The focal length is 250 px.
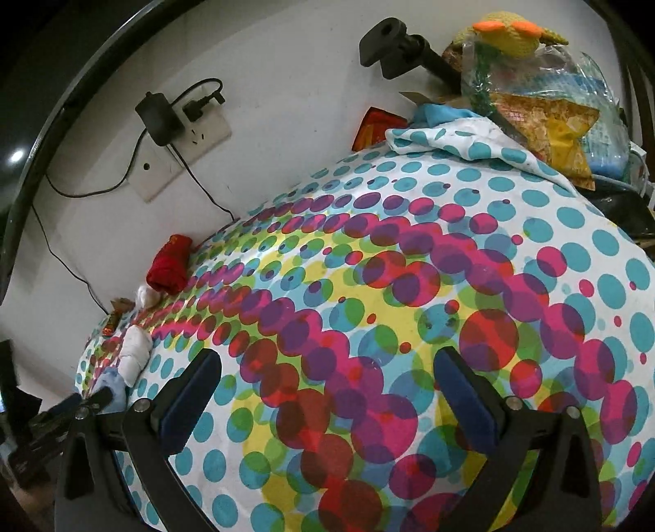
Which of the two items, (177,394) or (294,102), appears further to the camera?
(294,102)

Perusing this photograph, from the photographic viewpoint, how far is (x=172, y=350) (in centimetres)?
22.8

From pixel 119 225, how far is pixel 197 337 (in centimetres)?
27.5

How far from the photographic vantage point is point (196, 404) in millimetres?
79

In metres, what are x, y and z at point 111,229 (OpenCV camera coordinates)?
(-0.359, -0.080, 0.308)

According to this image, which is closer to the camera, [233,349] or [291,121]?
[233,349]

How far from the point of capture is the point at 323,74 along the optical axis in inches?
9.95

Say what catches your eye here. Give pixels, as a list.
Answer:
- black bracket [393,41]
- yellow knitted toy [513,42]

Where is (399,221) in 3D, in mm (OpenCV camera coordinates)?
(59, -45, 193)

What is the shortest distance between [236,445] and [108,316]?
0.47 metres

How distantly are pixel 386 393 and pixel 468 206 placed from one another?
14.7 cm

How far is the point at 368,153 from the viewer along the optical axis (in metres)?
0.31

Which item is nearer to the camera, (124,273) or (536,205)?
(536,205)

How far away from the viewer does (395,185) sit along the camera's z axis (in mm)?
230

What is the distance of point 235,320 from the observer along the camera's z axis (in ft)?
0.68

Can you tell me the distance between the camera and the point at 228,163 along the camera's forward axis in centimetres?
30.7

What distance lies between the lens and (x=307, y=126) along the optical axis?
299mm

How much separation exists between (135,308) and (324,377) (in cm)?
42.3
